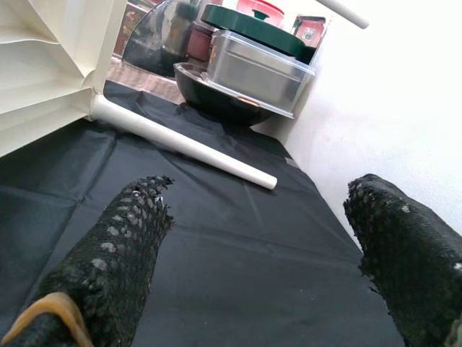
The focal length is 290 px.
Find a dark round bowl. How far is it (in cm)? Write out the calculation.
Location: (224, 108)
Edges: (175, 72), (256, 124)
Size in pixels = sqrt((256 - 175)^2 + (124 - 72)^2) = 96 px
Physical size ≈ 29.3 cm
Depth = focal length * physical size / size in pixels = 290 * 29.3 / 96 = 88.5 cm
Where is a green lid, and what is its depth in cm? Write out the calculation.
Location: (220, 17)
Edges: (251, 38), (258, 19)
Size in pixels = sqrt((258 - 251)^2 + (38 - 19)^2) = 20 px
Physical size ≈ 5.1 cm
Depth = focal length * physical size / size in pixels = 290 * 5.1 / 20 = 74.0 cm
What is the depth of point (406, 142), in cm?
48.9
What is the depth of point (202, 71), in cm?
95.2
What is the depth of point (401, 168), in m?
0.484
